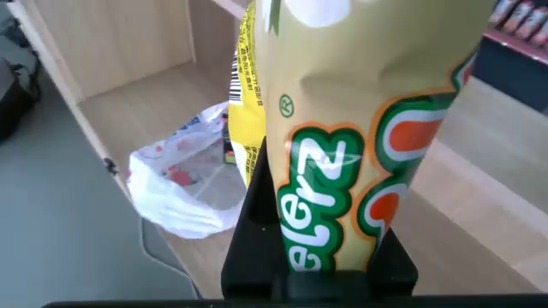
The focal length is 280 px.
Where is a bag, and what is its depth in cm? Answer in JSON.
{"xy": [187, 187], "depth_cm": 55.9}
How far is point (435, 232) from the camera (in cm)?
55.0
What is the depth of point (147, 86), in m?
0.728
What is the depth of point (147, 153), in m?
0.544
